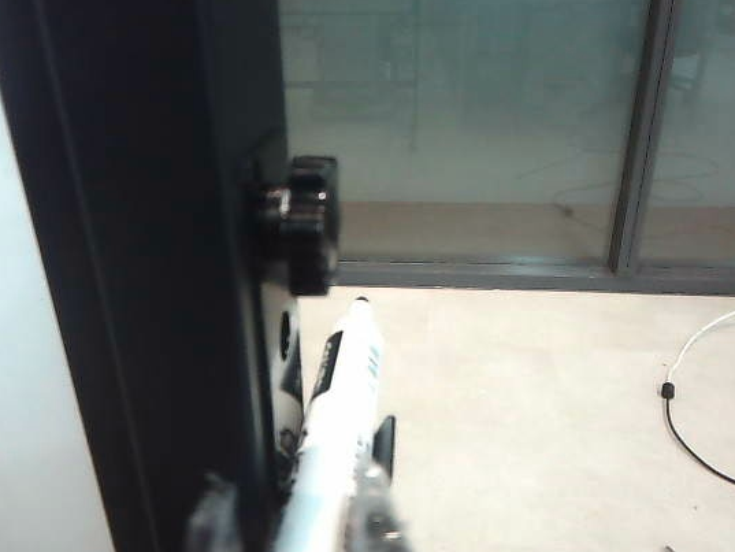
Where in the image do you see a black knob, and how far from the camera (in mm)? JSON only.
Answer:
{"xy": [297, 223], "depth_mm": 92}

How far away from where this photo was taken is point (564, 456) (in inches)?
50.58

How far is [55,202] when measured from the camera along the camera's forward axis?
87 mm

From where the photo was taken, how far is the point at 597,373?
153.5cm

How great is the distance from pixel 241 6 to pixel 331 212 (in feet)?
0.105

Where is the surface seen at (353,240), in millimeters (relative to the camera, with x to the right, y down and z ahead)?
(-41, -107, 1855)

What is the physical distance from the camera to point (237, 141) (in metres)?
0.082

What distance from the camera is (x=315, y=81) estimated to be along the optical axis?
1634 mm

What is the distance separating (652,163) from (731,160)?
21.1 centimetres

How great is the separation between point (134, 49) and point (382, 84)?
64.27 inches

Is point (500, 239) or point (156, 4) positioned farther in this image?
point (500, 239)

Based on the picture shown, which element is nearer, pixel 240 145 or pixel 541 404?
pixel 240 145

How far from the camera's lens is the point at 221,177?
80 mm

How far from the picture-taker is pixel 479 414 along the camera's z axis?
1.390 m

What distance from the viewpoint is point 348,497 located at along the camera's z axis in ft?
0.355

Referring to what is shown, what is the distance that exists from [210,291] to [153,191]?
0.016 meters

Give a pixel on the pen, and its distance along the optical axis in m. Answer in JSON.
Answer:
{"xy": [342, 380], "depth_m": 0.139}

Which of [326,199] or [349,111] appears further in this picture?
[349,111]

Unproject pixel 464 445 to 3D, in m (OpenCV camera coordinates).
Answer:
(0.200, 0.350, 1.304)
